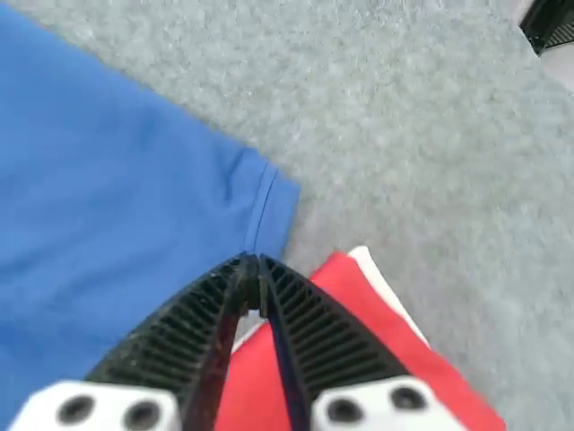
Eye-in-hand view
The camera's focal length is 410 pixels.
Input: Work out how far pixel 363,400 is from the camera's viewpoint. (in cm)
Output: 7.5
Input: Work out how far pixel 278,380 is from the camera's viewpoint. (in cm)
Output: 22.3
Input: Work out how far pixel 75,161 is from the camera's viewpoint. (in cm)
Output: 21.5
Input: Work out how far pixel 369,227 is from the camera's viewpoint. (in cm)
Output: 27.0
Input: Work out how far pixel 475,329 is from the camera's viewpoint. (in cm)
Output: 30.1
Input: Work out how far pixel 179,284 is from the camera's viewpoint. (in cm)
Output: 23.6
